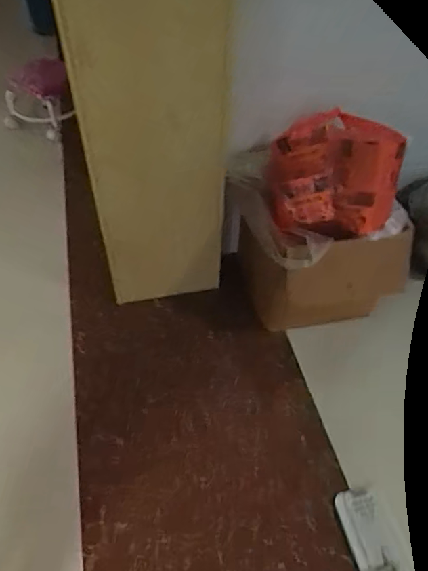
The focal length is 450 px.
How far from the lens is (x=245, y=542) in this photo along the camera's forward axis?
929 mm

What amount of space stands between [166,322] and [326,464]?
567mm

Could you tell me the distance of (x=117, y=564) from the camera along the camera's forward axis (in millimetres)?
905

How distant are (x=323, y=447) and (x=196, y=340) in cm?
43.1

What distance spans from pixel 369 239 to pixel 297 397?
414 mm

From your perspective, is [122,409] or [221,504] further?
[122,409]

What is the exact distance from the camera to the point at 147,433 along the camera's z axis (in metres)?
1.102

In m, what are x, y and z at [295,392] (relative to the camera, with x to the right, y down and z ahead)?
(0.201, 0.262, 1.116)

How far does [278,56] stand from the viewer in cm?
95.0

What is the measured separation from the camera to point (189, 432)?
1102mm

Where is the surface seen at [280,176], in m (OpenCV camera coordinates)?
(0.150, -0.245, 1.022)

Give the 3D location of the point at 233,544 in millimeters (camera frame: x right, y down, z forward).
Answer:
(39, 530, 929)

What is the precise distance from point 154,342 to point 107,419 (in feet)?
0.815

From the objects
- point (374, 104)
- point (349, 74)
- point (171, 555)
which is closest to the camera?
point (171, 555)

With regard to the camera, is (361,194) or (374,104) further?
(374,104)

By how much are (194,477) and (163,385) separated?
0.832 ft

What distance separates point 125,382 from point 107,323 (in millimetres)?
195

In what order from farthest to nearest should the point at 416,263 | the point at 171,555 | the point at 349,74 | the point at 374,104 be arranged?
the point at 416,263
the point at 374,104
the point at 349,74
the point at 171,555

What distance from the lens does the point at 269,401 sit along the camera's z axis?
1.117 metres

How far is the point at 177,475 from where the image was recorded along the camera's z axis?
103.3cm

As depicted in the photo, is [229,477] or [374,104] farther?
[374,104]

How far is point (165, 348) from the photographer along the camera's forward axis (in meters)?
1.258

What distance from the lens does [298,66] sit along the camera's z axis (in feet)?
3.213
